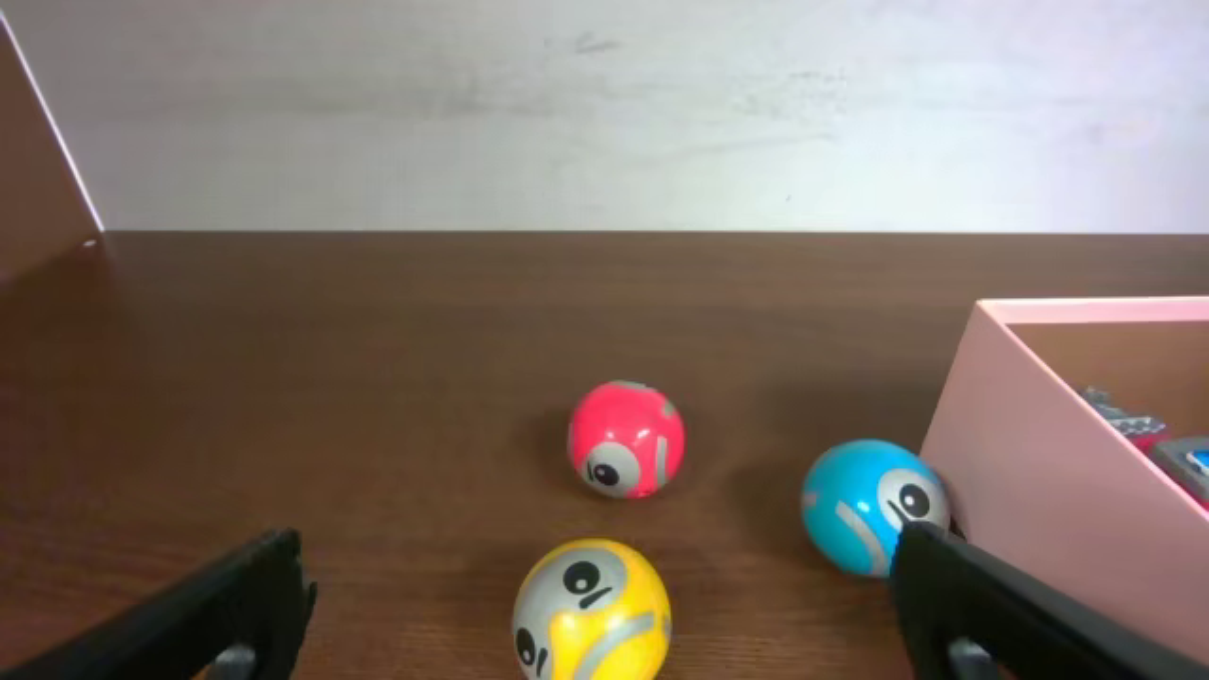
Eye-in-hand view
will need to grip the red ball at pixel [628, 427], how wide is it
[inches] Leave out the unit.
2.2

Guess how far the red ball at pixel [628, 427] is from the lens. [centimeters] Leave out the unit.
29.1

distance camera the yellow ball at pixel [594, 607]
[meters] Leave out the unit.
0.203

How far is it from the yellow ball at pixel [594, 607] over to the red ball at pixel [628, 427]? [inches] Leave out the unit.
4.0

